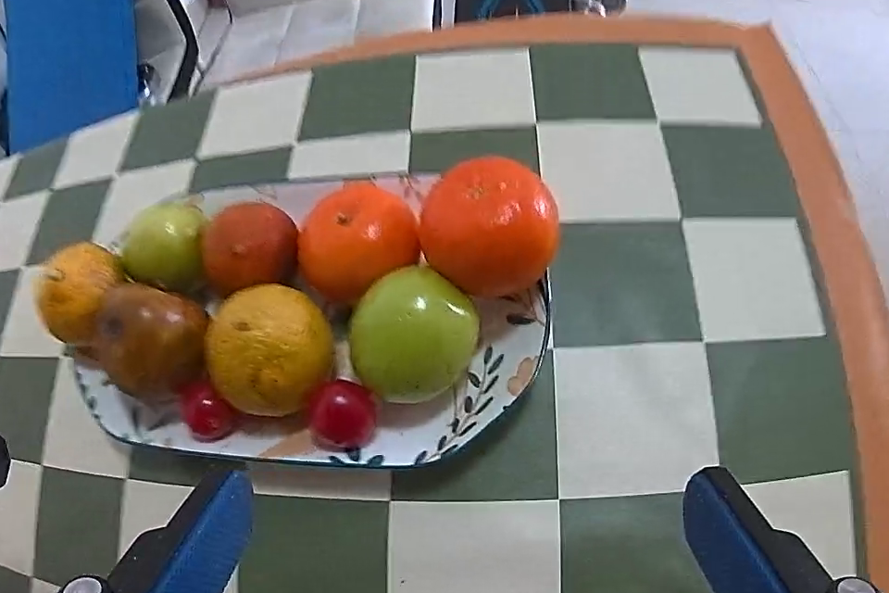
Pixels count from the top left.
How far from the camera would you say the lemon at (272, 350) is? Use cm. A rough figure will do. It's roughly 23 centimetres from the lens.
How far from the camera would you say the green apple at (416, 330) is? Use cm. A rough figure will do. It's roughly 24 centimetres from the lens.
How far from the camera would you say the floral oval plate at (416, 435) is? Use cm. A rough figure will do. It's roughly 26 centimetres from the lens.
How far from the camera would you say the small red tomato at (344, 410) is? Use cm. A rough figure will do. It's roughly 24 centimetres from the lens.
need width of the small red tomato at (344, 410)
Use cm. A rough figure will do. Looks like 3 centimetres.
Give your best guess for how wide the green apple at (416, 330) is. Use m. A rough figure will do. 0.05 metres, roughly.
